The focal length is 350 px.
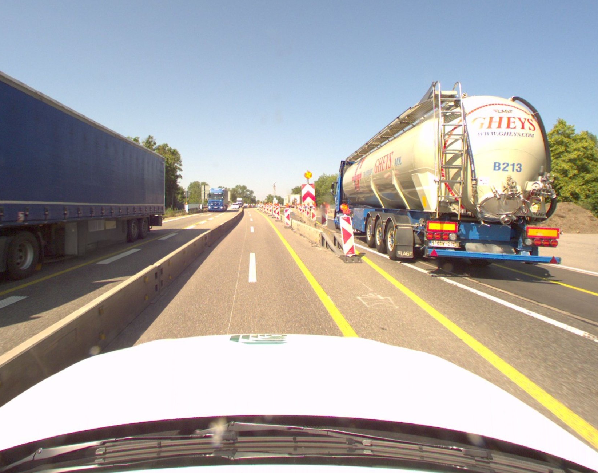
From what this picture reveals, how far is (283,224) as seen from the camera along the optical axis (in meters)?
25.5

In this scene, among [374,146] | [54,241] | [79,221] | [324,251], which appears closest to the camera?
[54,241]

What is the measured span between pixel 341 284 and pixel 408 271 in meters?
2.13

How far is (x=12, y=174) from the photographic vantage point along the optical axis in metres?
6.11

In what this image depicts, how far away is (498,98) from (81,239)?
10.6m

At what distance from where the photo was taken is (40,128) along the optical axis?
6945 millimetres

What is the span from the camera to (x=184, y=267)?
802cm

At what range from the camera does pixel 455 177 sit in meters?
6.35

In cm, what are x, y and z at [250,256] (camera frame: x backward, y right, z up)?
(-1021, -146, -56)

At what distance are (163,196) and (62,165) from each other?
9.68 metres

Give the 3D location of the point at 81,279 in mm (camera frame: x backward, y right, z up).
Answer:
(-6883, -4497, -881)

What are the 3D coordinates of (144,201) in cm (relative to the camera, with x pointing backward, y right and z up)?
(-1441, -668, 146)

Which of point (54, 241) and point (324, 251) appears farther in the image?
point (324, 251)

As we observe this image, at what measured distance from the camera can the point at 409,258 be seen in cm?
853

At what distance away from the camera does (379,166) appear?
1096cm

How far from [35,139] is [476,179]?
865cm

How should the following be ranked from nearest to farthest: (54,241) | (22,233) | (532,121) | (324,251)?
(532,121), (22,233), (54,241), (324,251)

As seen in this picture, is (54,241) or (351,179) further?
(351,179)

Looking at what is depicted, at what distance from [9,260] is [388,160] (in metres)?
9.21

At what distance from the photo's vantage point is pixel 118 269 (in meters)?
8.02

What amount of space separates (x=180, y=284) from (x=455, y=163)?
5.34m

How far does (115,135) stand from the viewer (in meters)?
11.0

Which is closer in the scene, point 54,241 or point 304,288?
point 304,288
